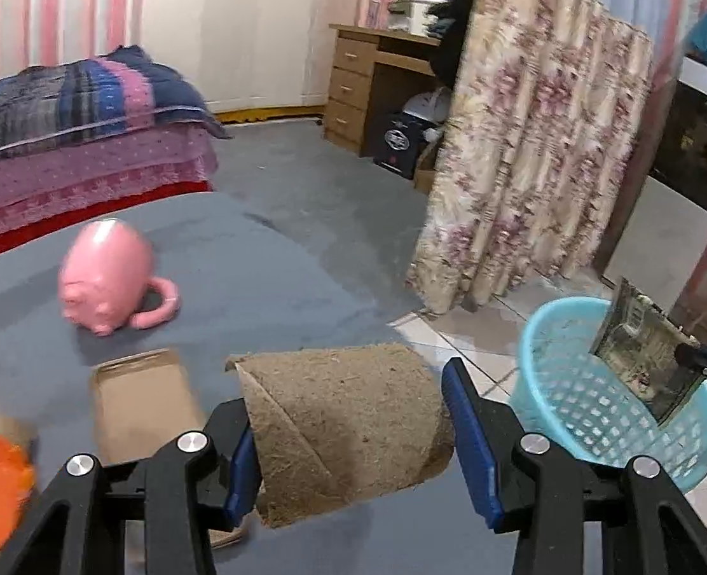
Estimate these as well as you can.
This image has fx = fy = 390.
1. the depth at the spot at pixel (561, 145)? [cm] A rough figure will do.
89
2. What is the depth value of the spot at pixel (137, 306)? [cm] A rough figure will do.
29
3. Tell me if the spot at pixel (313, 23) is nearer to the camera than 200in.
Yes
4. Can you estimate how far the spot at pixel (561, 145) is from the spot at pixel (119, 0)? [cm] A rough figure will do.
293
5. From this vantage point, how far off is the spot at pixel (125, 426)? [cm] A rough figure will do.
22
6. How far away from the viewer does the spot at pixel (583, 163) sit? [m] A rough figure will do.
1.01
